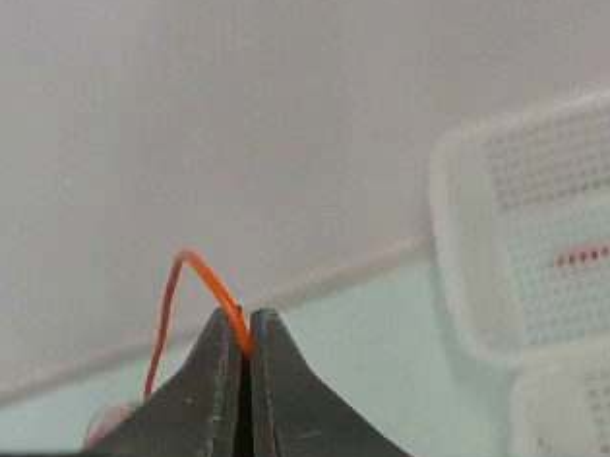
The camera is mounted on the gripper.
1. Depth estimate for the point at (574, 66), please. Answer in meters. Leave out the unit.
0.665
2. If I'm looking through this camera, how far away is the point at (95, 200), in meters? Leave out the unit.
0.709
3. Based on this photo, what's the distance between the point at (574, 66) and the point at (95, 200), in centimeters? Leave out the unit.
44.5
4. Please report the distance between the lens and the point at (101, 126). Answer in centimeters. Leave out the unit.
65.3
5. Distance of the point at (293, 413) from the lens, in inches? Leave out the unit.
3.6
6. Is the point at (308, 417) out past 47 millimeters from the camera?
Yes
